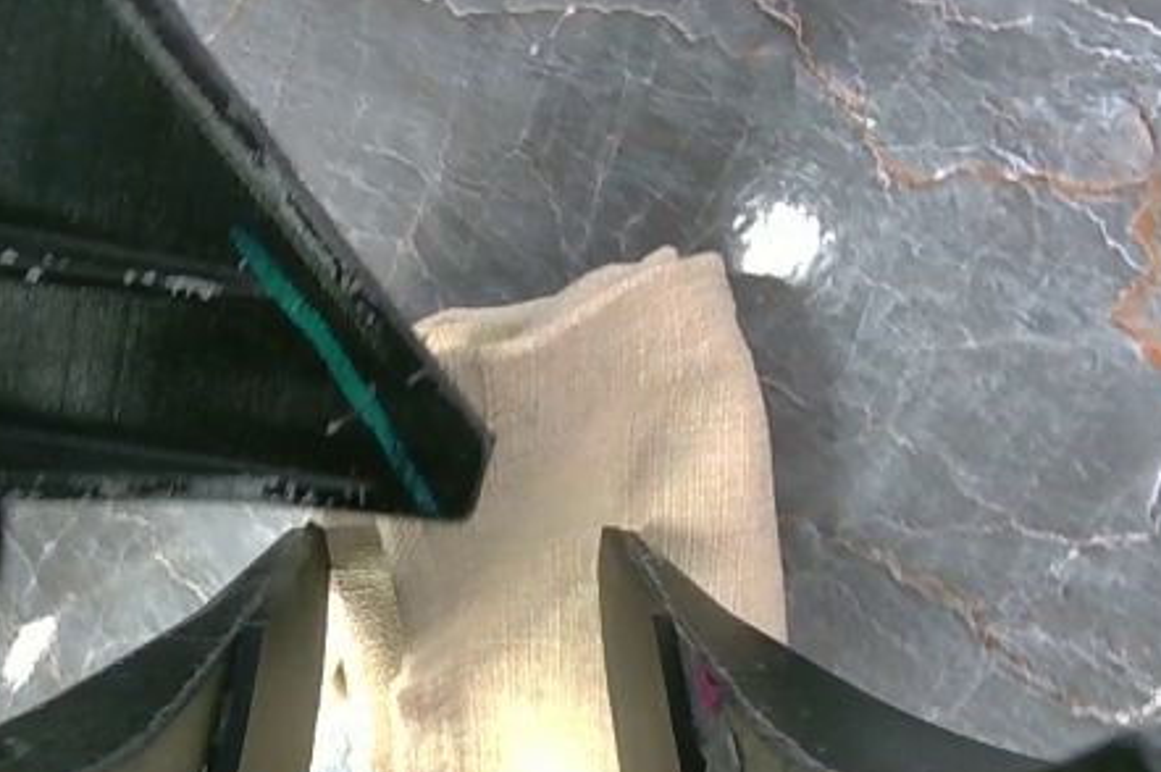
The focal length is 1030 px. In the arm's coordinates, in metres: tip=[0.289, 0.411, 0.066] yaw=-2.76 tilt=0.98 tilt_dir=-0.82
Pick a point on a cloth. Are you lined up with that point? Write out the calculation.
Cloth: at (618, 392)
Going straight down, the gripper lands at: (528, 543)
Gap right in the picture ~ 0.013 m
Gap up in the picture ~ 0.025 m
Picture right, in the arm's axes = (cos(yaw), sin(yaw)) = (cos(-2.76), sin(-2.76)) = (-0.928, -0.372)
Picture up, in the arm's axes = (-sin(yaw), cos(yaw)) = (0.372, -0.928)
Move = gap right * picture right + gap up * picture up = 0.013 * (-0.928, -0.372) + 0.025 * (0.372, -0.928) = (-0.003, -0.028) m
Goal = tip + move = (0.289, 0.411) + (-0.003, -0.028) = (0.286, 0.383) m
Distance to move = sqrt((-0.003)**2 + (-0.028)**2) = 0.028 m
Lined up (within 0.02 m)? 0.028 >= 0.02, so no
